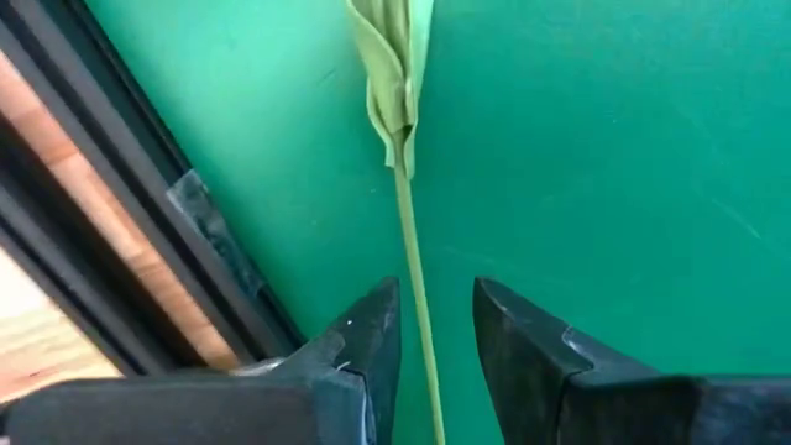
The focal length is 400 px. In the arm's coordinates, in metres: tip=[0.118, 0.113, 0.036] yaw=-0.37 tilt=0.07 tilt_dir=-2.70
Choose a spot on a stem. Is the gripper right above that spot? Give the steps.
Stem: at (408, 235)
Spot straight below the gripper: (431, 222)
Offset right in the image: about -0.009 m
Offset up in the image: about -0.005 m
Image right, in the arm's axes = (cos(yaw), sin(yaw)) = (cos(-0.37), sin(-0.37)) = (0.932, -0.362)
Image up, in the arm's axes = (-sin(yaw), cos(yaw)) = (0.362, 0.932)
Move = offset right * image right + offset up * image up = -0.009 * (0.932, -0.362) + (-0.005) * (0.362, 0.932) = (-0.010, -0.001) m
New position = tip + move = (0.118, 0.113) + (-0.010, -0.001) = (0.108, 0.112) m
Length of the move = sqrt((-0.010)^2 + (-0.001)^2) = 0.010 m
Lined up (within 0.02 m)? 0.010 < 0.02, so yes
